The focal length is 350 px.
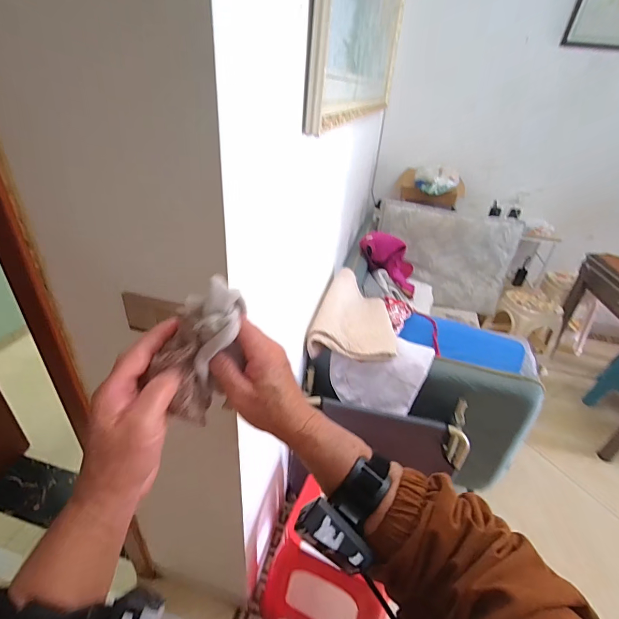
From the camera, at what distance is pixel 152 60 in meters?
0.58

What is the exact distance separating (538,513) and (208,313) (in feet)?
6.55

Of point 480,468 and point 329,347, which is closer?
point 329,347

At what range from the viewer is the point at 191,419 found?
326 millimetres

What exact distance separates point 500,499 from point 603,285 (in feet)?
4.01

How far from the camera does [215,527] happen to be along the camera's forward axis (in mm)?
1209

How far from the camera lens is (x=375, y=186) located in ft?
8.54

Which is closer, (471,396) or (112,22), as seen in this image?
(112,22)

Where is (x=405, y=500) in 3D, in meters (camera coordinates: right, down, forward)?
(0.086, 0.172, 0.314)

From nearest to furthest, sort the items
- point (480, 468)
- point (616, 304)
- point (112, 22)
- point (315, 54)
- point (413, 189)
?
point (112, 22) → point (315, 54) → point (480, 468) → point (616, 304) → point (413, 189)

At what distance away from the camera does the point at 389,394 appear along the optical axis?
1186 mm

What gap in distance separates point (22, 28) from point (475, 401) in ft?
4.73

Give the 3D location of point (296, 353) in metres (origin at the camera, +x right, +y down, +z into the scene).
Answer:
(-0.043, 0.149, 1.171)

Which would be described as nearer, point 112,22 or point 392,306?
point 112,22

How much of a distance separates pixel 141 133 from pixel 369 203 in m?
2.01

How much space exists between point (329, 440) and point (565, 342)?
2647mm

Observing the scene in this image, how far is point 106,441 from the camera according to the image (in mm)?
260

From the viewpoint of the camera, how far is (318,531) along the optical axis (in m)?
0.30

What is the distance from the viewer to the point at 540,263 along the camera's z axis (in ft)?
7.45

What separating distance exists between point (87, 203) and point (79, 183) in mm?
32

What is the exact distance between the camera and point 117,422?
27.1 cm

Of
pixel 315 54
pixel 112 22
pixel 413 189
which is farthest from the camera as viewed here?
pixel 413 189

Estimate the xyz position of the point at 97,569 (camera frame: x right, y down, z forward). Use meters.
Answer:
(-0.151, 0.185, 0.249)
